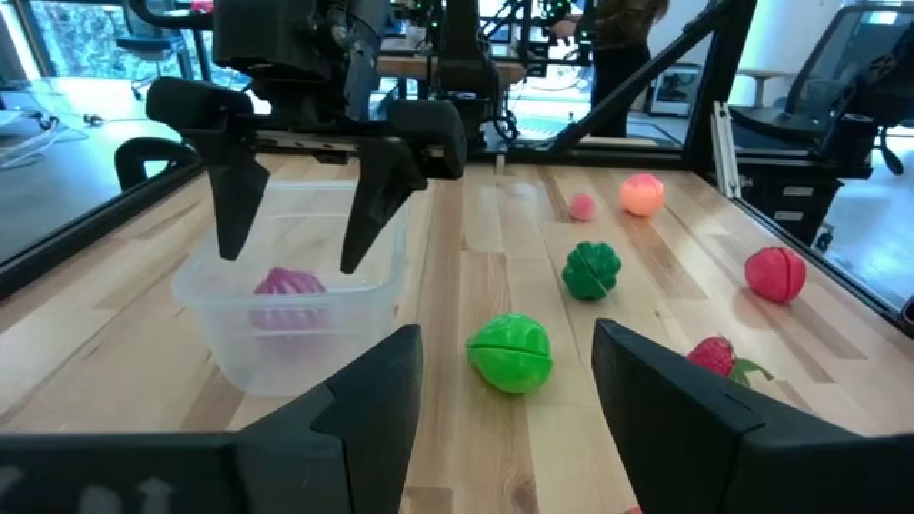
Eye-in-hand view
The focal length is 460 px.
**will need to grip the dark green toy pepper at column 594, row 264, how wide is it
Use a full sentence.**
To grasp the dark green toy pepper at column 594, row 264, the gripper must open about 4.1 cm.

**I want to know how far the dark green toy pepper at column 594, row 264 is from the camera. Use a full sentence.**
The depth of the dark green toy pepper at column 594, row 264 is 38.2 cm.

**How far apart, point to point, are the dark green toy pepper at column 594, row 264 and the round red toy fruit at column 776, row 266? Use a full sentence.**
The real-world distance between the dark green toy pepper at column 594, row 264 and the round red toy fruit at column 776, row 266 is approximately 16.6 cm.

